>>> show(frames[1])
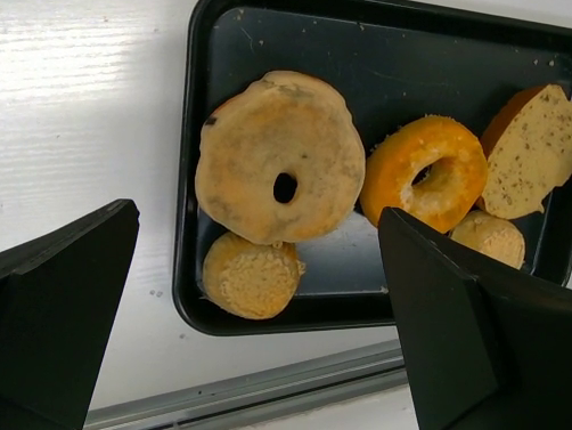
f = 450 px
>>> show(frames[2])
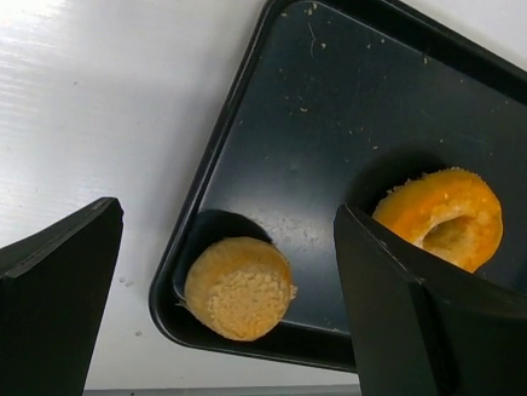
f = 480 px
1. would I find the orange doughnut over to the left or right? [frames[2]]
right
